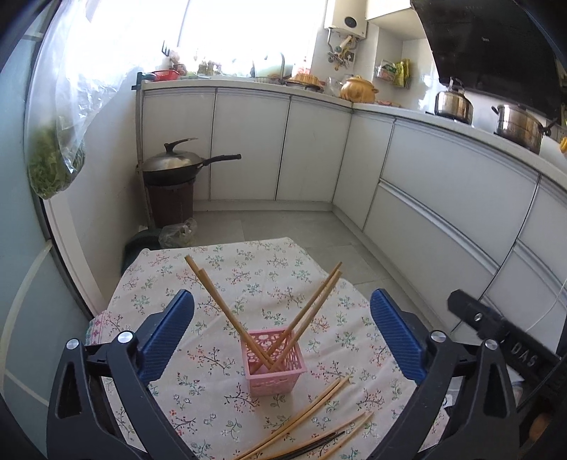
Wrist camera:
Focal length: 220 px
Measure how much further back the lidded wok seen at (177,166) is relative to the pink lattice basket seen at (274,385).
544 mm
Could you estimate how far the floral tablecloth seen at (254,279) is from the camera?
497 mm
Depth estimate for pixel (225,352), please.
334 mm
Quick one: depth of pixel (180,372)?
279 mm
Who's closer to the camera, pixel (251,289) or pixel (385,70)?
Pixel (251,289)
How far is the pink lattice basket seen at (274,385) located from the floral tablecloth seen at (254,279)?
272 mm
